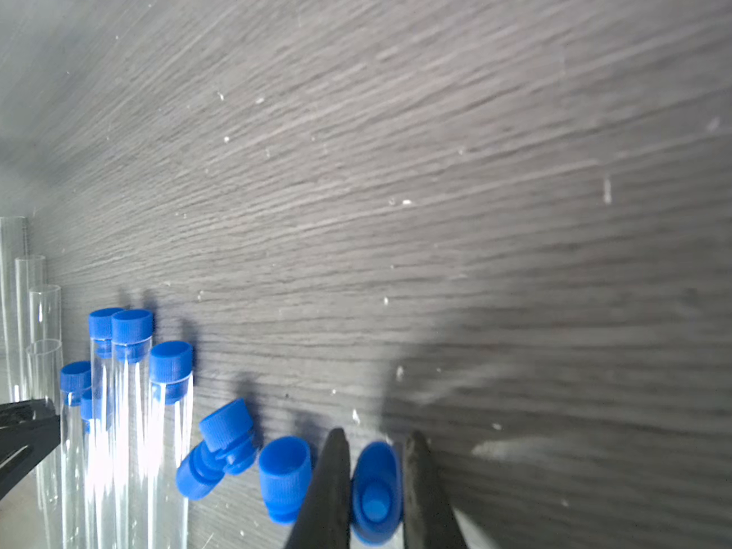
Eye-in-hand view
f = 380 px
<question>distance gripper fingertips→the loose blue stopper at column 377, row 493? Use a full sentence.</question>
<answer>The straight-line distance between the gripper tips and the loose blue stopper at column 377, row 493 is 0.016 m.</answer>
